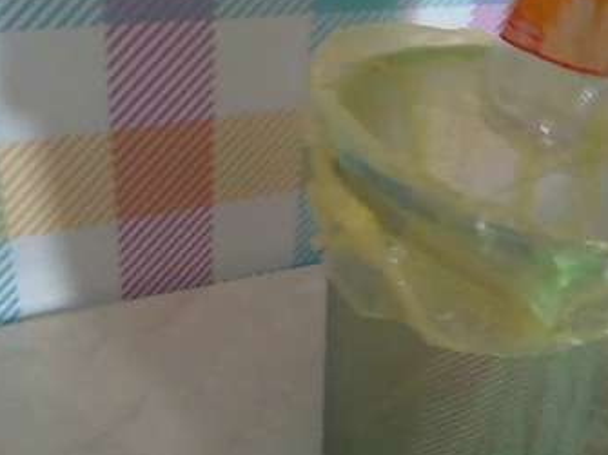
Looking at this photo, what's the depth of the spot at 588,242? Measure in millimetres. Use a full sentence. In camera coordinates, the spot at 588,242 has a depth of 267 mm.
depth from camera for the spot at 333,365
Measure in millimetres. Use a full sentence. The distance between the lens and the spot at 333,365 is 444 mm.
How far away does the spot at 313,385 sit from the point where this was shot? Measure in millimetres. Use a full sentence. Seen from the camera, the spot at 313,385 lies at a depth of 589 mm.
